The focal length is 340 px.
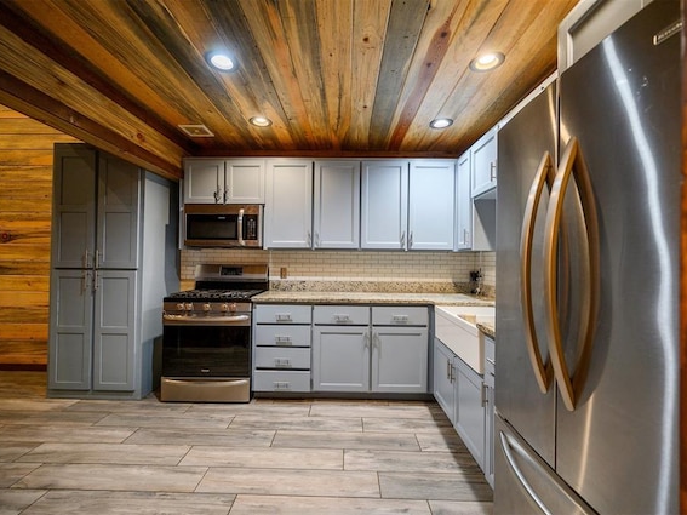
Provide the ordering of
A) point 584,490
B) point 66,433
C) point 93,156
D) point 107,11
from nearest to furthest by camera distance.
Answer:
point 584,490 < point 107,11 < point 66,433 < point 93,156

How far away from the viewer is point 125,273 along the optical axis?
301cm

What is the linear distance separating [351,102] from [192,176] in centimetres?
180

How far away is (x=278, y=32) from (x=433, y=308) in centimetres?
234

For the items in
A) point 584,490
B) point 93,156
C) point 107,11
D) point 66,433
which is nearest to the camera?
point 584,490

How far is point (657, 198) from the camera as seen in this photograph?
650 millimetres

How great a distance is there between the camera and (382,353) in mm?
3009

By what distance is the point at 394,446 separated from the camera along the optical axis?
7.49 feet

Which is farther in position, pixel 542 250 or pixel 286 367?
pixel 286 367

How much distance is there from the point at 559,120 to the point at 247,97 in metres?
2.00

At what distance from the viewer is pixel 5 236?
3.60 meters

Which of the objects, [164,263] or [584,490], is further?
[164,263]

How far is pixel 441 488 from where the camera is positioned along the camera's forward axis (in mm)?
1873

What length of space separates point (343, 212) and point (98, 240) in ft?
7.31

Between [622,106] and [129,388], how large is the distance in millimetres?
3679

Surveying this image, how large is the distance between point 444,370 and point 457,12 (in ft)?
7.42

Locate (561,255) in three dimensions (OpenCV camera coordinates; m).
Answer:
(0.56, -0.01, 0.88)

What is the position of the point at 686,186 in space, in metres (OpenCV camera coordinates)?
(0.45, -0.09, 0.45)

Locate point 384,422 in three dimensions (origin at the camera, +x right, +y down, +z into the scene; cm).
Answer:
(32, 128, 264)

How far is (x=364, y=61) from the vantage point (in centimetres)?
188

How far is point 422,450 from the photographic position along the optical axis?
2249mm

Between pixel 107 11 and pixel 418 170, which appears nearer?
pixel 107 11

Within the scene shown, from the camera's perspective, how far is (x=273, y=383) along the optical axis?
3.01 meters
